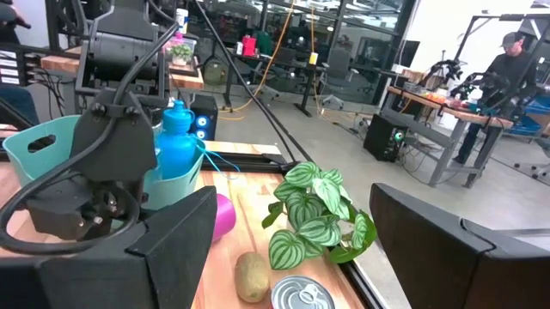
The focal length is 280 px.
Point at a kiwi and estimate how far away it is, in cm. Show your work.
Location: (251, 267)
Endpoints: (235, 277), (268, 277)
Size in the image = 268 − 235 = 33 px
Actual size ≈ 4.7 cm
Depth = focal length × actual size / size in the image = 280 × 4.7 / 33 = 39.9 cm
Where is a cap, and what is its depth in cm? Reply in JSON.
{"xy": [510, 39], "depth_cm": 285.1}
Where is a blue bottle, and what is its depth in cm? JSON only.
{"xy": [176, 142], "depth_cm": 28.6}
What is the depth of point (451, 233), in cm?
6.6
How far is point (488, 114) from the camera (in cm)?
272.9
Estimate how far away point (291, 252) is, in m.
0.410
